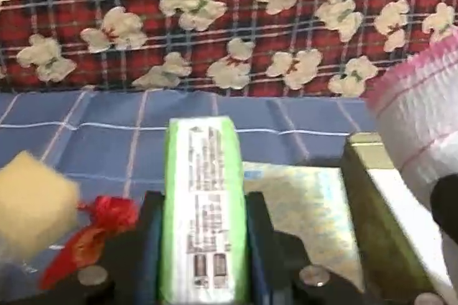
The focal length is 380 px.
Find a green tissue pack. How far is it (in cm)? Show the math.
Position in the image: (204, 212)
Opposite edges: (162, 228), (246, 226)
Size in the image = sqrt((246 - 162)^2 + (228 - 226)^2) = 84 px
Real size: about 2.3 cm
Depth = focal length * real size / size in the image = 380 * 2.3 / 84 = 10.4 cm
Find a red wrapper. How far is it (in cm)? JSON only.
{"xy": [91, 236], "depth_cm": 21.9}
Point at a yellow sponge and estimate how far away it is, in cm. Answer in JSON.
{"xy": [25, 199], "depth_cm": 23.8}
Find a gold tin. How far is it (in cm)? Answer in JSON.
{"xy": [389, 230], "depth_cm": 22.4}
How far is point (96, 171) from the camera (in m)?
0.343
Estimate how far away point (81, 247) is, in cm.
20.4
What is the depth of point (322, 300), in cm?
7.0
